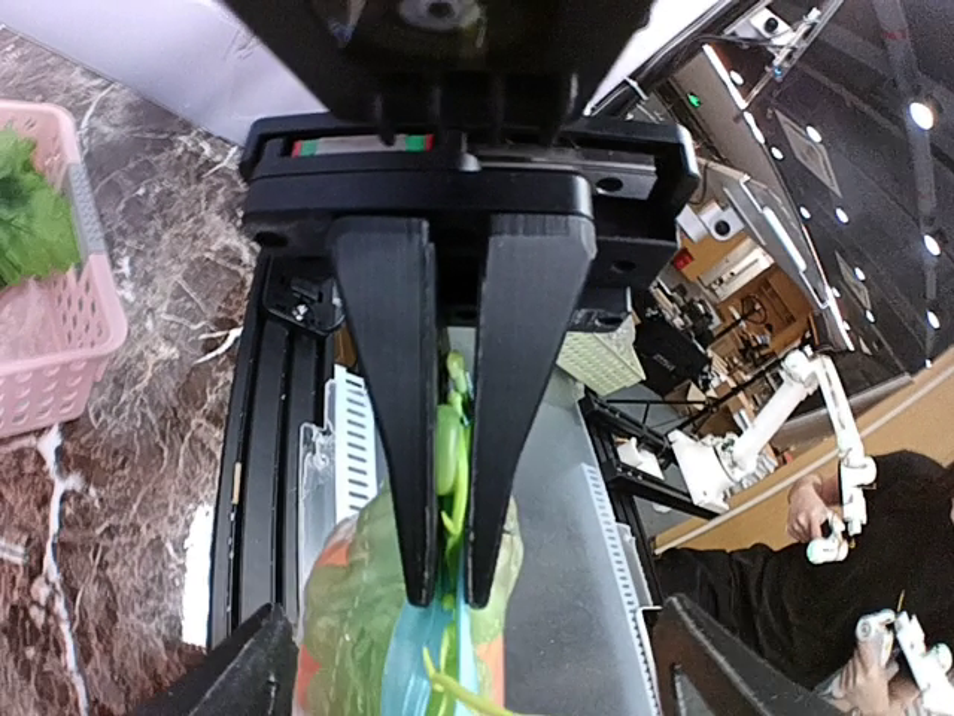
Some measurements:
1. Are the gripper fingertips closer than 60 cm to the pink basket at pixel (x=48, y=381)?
Yes.
